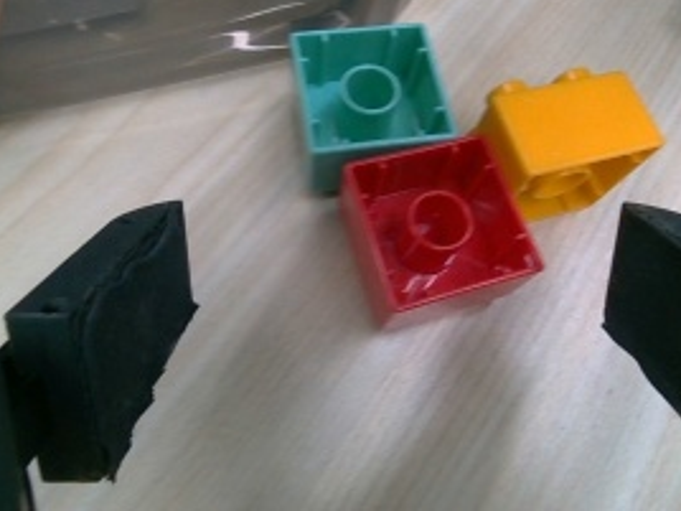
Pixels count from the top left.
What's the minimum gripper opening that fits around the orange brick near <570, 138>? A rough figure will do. 3 cm
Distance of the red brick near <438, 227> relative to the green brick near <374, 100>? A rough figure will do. 3 cm
